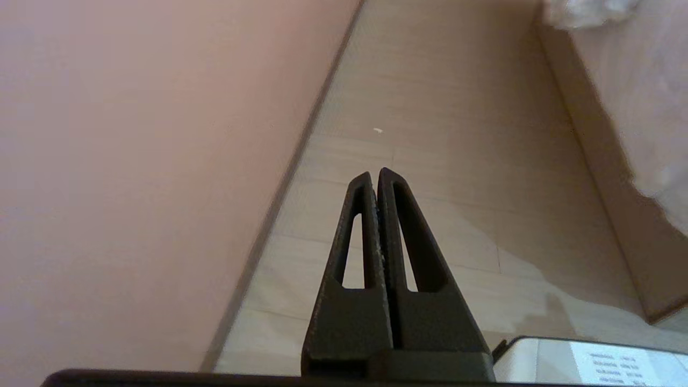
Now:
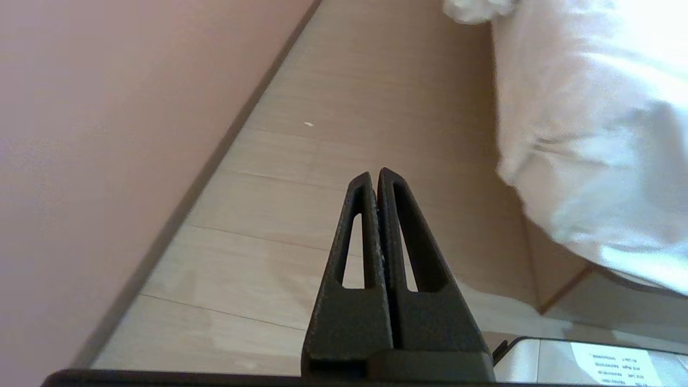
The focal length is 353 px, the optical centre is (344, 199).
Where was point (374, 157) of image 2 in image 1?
[447, 163]
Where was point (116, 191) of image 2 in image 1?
[231, 203]
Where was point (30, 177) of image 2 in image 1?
[182, 192]
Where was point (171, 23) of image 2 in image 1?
[276, 29]
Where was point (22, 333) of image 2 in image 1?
[167, 352]
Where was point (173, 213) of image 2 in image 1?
[263, 223]
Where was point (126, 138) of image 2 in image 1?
[241, 148]
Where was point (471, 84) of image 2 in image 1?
[530, 88]
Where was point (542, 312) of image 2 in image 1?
[651, 322]
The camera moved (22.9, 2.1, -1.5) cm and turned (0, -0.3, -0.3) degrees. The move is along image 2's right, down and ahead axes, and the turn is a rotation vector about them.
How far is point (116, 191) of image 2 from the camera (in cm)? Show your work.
Same point in image 1: (231, 203)
Lens distortion: small
With the camera's turn undone = (231, 203) rotated by (0, 0.3, 0.3) degrees = (233, 202)
Disparity in x = 233 - 116 = 117 px
Pixels from centre = 233 - 344 = -111 px
Depth = (focal length * move right - pixels from centre * move ahead) / disparity = (353 * 22.9 - (-111) * (-1.5)) / 117 = (8083.7 - 166.5) / 117 = 7917.2 / 117 = 67.7 cm
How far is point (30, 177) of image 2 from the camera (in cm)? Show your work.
Same point in image 1: (182, 192)
Lens distortion: small
With the camera's turn undone = (182, 192) rotated by (0, 0.3, 0.3) degrees = (184, 191)
Disparity in x = 184 - 30 = 154 px
Pixels from centre = 184 - 344 = -160 px
Depth = (focal length * move right - pixels from centre * move ahead) / disparity = (353 * 22.9 - (-160) * (-1.5)) / 154 = (8083.7 - 240) / 154 = 7843.7 / 154 = 50.9 cm
